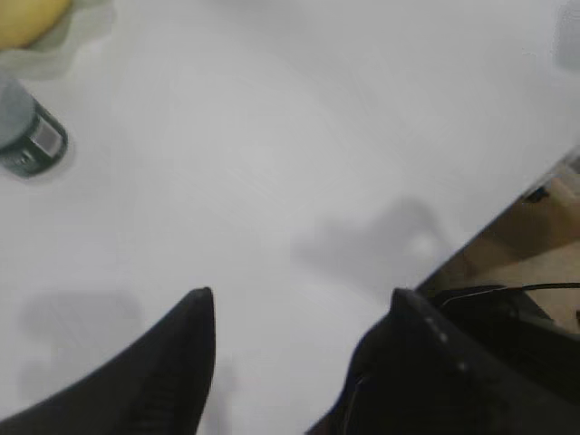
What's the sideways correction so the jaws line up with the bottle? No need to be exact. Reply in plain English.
About 20 cm to the left, I think.
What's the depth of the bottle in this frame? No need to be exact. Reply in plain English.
Approximately 35 cm.
